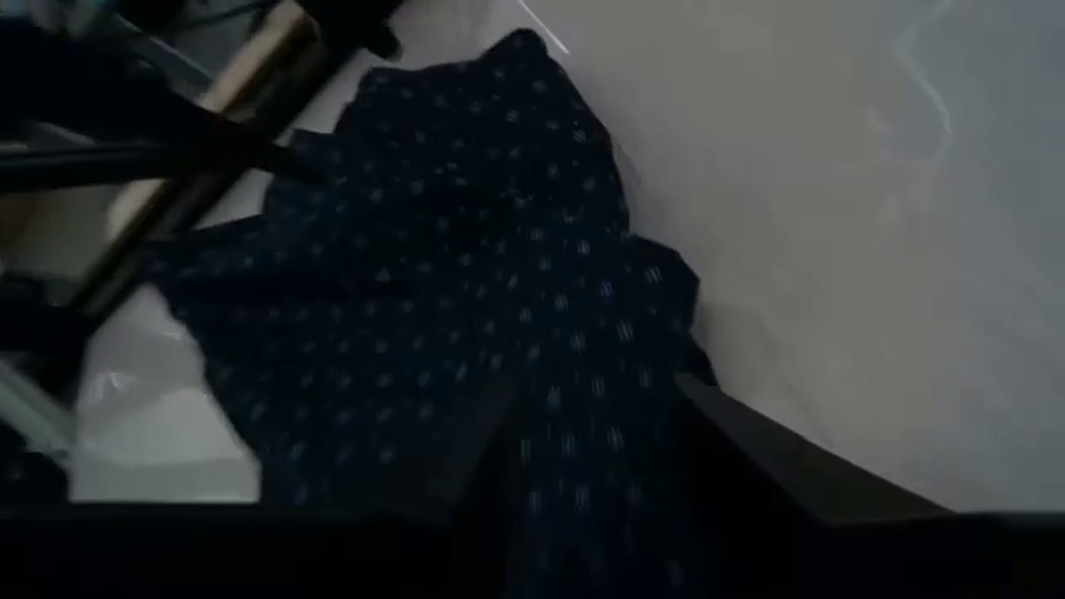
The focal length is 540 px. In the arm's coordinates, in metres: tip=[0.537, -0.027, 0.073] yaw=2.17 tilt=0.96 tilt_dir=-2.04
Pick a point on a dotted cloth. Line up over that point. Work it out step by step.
Dotted cloth: pixel (423, 277)
Where the gripper would land: (705, 446)
Error right in the picture ≈ -0.095 m
Error up in the picture ≈ 0.072 m
Picture right, in the arm's axes = (cos(yaw), sin(yaw)) = (cos(2.17), sin(2.17)) = (-0.564, 0.826)
Picture up, in the arm's axes = (-sin(yaw), cos(yaw)) = (-0.826, -0.564)
Move = error right * picture right + error up * picture up = -0.095 * (-0.564, 0.826) + 0.072 * (-0.826, -0.564) = (-0.006, -0.119) m
Goal = tip + move = (0.537, -0.027) + (-0.006, -0.119) = (0.531, -0.146) m
Length of the move = sqrt((-0.006)^2 + (-0.119)^2) = 0.119 m
Lined up already (within 0.02 m)? 0.119 >= 0.02, so no
